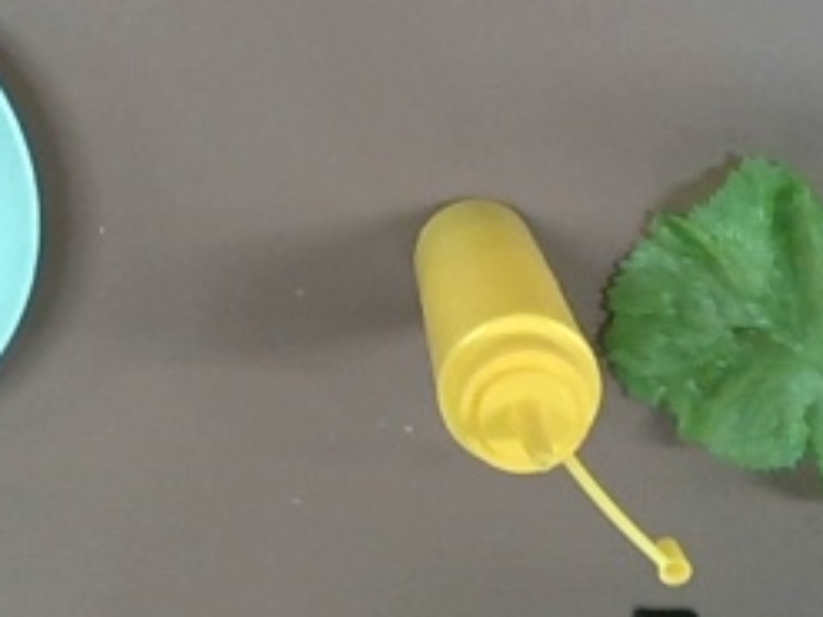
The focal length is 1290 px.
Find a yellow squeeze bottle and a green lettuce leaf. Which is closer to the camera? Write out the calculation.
Yellow squeeze bottle: at (514, 361), depth ≈ 36.4 cm
Green lettuce leaf: at (764, 308), depth ≈ 50.3 cm
Depths: 36.4 < 50.3
Answer: yellow squeeze bottle
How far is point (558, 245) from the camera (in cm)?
50.6
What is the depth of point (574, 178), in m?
0.499
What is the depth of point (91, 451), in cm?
52.6
